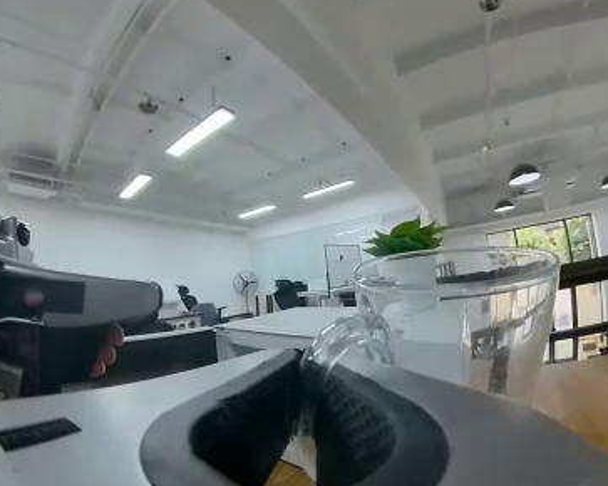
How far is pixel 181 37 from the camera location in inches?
89.63

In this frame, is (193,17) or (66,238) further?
(66,238)

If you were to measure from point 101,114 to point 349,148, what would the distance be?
4848 mm

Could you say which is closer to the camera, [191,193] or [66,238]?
[66,238]

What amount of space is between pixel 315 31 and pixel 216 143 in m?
4.125

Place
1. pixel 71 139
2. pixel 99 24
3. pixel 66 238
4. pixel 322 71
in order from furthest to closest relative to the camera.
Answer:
1. pixel 66 238
2. pixel 71 139
3. pixel 99 24
4. pixel 322 71

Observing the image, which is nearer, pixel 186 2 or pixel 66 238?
pixel 186 2

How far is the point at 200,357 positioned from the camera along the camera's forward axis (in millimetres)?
456

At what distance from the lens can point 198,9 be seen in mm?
1966

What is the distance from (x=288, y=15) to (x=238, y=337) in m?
1.290

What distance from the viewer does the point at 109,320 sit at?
14.3 centimetres

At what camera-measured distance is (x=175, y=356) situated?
16.60 inches

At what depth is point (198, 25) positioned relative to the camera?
2.170m

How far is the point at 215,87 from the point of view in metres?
3.245

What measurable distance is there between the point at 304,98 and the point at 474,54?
8.997ft

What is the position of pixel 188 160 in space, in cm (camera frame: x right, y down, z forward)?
(-255.2, -180.1, 511.7)

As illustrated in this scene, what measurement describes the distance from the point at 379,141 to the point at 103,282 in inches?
94.54

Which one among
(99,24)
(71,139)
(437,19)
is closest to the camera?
(99,24)

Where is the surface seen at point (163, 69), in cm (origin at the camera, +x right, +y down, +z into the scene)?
(-188.2, -227.7, 267.8)

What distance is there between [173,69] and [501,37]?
453.9 centimetres

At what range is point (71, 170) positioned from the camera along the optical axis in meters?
4.174

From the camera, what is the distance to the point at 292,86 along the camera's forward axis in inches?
135.61

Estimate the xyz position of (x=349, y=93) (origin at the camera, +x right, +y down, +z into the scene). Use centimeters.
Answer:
(30.1, -98.4, 149.5)
